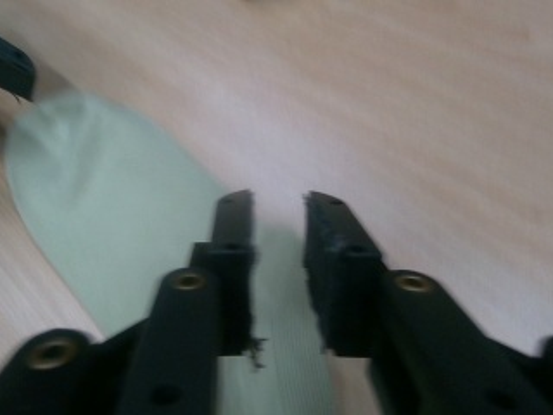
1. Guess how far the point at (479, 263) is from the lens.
6.1 inches.
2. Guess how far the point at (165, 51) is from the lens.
8.1 inches.
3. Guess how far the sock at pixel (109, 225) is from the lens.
6.2 inches.
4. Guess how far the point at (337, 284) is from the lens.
3.0 inches.
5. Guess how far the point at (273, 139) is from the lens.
7.1 inches.
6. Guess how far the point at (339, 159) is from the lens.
6.9 inches.
